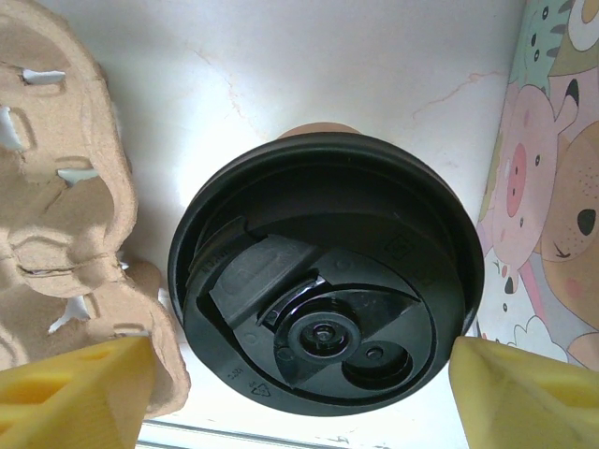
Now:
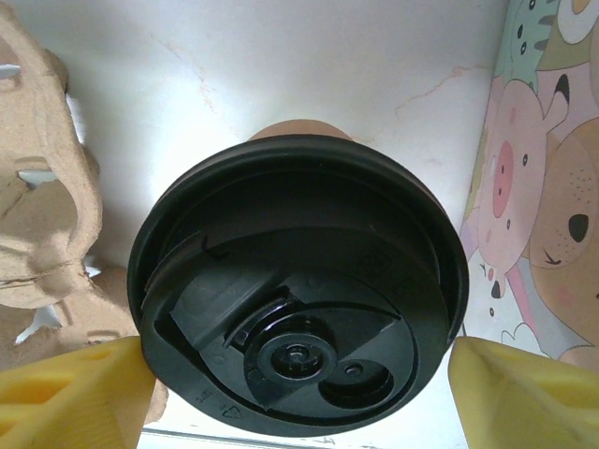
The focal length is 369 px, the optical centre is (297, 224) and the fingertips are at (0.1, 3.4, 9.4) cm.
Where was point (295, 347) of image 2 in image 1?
[322, 326]
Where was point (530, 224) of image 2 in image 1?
[541, 220]
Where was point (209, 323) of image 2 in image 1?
[244, 302]
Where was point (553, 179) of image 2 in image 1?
[563, 177]
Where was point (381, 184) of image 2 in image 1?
[406, 177]
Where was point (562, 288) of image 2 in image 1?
[571, 280]
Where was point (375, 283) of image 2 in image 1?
[398, 267]
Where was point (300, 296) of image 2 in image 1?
[329, 278]
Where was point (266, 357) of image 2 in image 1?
[295, 335]
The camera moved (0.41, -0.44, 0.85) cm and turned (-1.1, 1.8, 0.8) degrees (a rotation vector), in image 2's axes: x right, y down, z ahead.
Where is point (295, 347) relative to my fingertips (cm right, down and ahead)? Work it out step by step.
Match in image 1: (322, 326)
Lens distortion: small
Corrected for the turn = (322, 326) rotated by (1.1, -1.8, -0.8) degrees = (312, 318)
Parallax in y = 318 - 347 = -29 px
Pixels from centre = 318 - 224 = 94 px
Depth = (focal length * move down - pixels from centre * move ahead) / parallax = (369 * (-0.44) - 94 * 0.85) / (-29) = (-162.36 - 79.9) / (-29) = -242.26 / (-29) = 8.4 cm
Right of the camera = (x - centre x) * depth / focal length = (295 - 297) * 8.4 / 369 = 0.0 cm
Down from the camera = (y - centre y) * depth / focal length = (347 - 224) * 8.4 / 369 = 2.8 cm
From the fingertips = (right, down, depth) - fingertips = (0.0, 2.8, 8.4) - (0.1, 3.4, 9.4) = (-0.1, -0.6, -1.0) cm
Between the fingers? yes
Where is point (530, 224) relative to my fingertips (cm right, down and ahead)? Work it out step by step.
Match in image 1: (541, 220)
Lens distortion: small
Corrected for the turn = (541, 220) rotated by (1.1, -1.8, -0.8) degrees = (525, 210)
Parallax in y = 210 - 224 = -14 px
Pixels from centre = 210 - 224 = -14 px
Depth = (focal length * move down - pixels from centre * move ahead) / parallax = (369 * (-0.44) - (-14) * 0.85) / (-14) = (-162.36 - (-11.9)) / (-14) = -150.46 / (-14) = 10.7 cm
Right of the camera = (x - centre x) * depth / focal length = (530 - 297) * 10.7 / 369 = 6.8 cm
Down from the camera = (y - centre y) * depth / focal length = (224 - 224) * 10.7 / 369 = 0.0 cm
From the fingertips = (right, down, depth) - fingertips = (6.8, 0.0, 10.7) - (0.1, 3.4, 9.4) = (6.7, -3.4, 1.3) cm
Between the fingers? no
